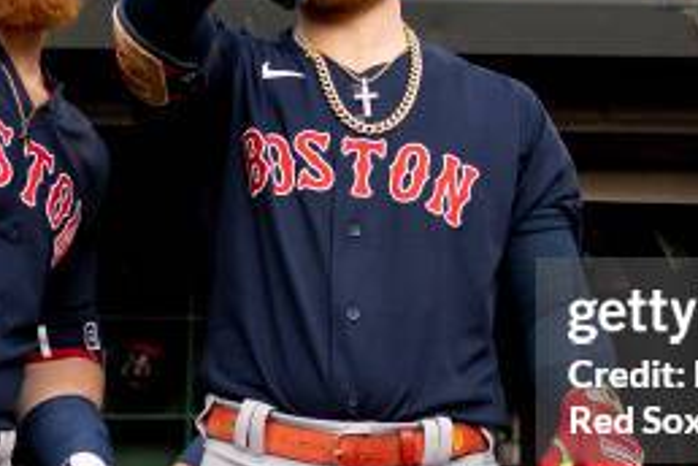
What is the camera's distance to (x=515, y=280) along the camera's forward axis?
9.26ft

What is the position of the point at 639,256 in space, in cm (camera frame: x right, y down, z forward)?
(133, 11, 712)

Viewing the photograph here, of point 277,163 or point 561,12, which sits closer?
point 277,163

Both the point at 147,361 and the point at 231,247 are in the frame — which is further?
the point at 147,361

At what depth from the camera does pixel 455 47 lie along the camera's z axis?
219 inches

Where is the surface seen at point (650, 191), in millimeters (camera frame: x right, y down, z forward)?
(1304, -181, 6706)

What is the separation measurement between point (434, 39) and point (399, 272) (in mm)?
3039

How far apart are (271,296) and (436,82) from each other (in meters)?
0.51

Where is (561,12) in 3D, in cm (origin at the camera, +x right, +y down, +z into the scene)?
(77, -80, 559)

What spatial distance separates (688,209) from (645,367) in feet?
7.14

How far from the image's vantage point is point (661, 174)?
22.2 feet

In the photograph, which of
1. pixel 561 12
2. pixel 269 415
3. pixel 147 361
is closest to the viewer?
pixel 269 415

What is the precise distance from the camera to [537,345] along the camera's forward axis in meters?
2.77

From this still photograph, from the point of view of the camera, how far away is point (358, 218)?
2.64m

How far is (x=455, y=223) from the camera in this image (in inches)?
106

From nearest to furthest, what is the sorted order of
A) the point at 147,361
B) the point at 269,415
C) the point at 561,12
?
1. the point at 269,415
2. the point at 561,12
3. the point at 147,361

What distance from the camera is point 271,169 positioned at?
2.67 meters

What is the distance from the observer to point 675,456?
225 inches

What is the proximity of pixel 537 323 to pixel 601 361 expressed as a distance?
14cm

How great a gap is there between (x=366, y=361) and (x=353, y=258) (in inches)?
7.0

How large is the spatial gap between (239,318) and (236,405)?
0.48 feet

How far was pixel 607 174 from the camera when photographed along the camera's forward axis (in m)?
6.62
